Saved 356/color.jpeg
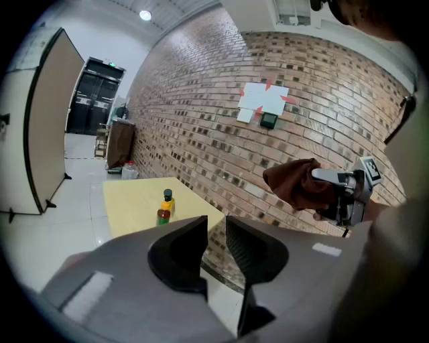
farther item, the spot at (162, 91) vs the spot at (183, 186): spot at (162, 91)
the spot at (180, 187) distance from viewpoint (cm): 81.7
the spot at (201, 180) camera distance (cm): 79.7
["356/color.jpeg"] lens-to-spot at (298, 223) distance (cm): 45.4
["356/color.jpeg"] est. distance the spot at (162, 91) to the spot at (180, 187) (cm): 142.9
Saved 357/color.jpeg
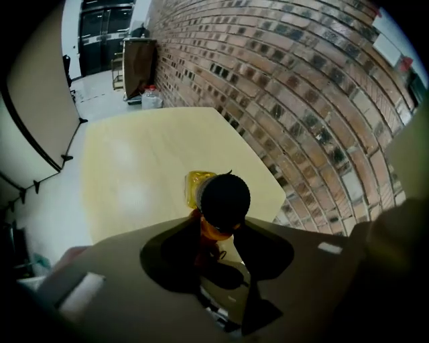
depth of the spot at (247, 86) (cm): 35.9
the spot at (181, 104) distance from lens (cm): 80.7
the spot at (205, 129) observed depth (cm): 40.1
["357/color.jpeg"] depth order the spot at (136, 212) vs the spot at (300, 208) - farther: spot at (300, 208)
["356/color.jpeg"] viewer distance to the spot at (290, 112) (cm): 46.7
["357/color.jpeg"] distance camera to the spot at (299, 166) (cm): 32.6
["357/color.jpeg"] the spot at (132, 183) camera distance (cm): 19.9
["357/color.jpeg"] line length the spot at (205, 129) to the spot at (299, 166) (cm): 40.4
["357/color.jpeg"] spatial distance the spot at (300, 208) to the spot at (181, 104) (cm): 113.2
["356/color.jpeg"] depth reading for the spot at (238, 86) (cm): 61.9
